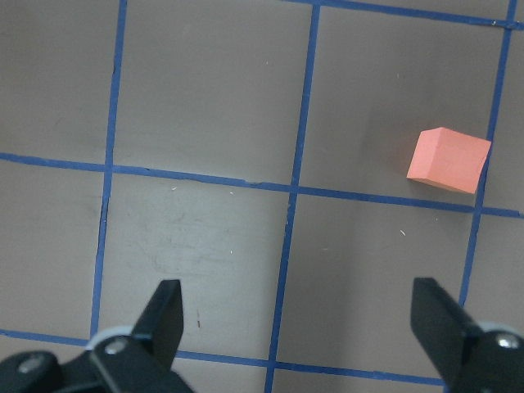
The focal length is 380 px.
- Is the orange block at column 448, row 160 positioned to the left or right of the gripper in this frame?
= right
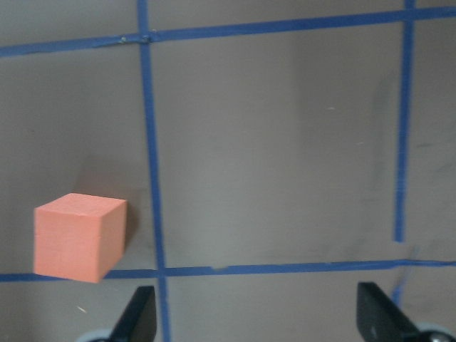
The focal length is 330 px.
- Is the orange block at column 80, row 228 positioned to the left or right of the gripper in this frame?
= left
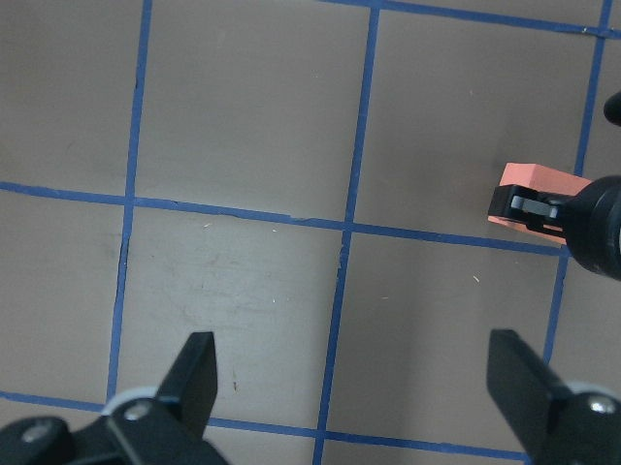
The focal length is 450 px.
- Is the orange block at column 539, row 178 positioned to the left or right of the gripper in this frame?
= right
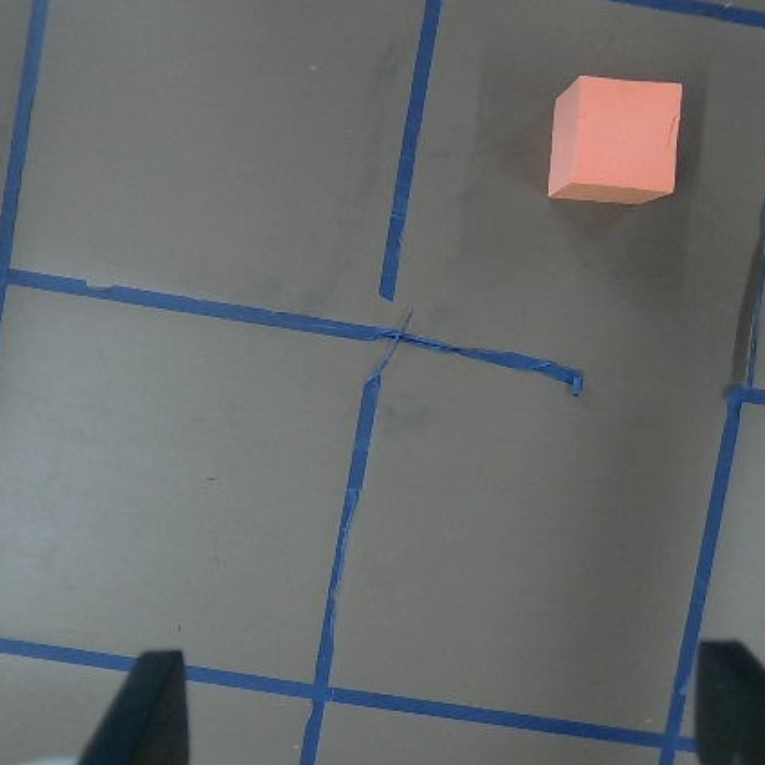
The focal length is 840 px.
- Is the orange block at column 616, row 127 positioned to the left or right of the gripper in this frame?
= right
